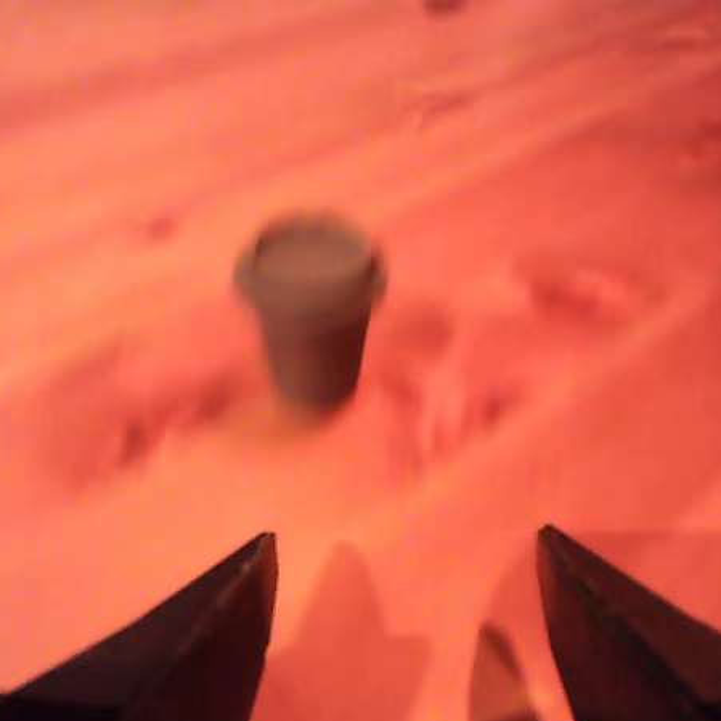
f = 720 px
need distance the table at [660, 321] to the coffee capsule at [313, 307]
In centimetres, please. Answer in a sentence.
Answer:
The 3D distance between the table and the coffee capsule comes to 11.3 cm.
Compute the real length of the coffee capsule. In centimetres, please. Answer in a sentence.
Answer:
Judging from the image, the coffee capsule is about 4.6 cm long.
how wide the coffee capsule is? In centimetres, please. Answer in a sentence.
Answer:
The width across the coffee capsule works out to 3.2 cm.
